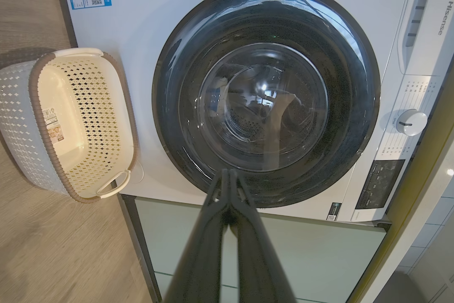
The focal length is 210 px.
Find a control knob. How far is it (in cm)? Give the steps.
Position in the image: (411, 122)
Edges: (398, 117), (424, 128)
Apparent span = √((424 − 398)² + (128 − 117)²) = 28 px
True span ≈ 5.6 cm
Distance from the camera = focal length × true span / apparent span = 210 × 5.6 / 28 = 42.0 cm
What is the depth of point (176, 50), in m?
0.41
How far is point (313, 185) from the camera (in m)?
0.47
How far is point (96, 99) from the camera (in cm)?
50.1
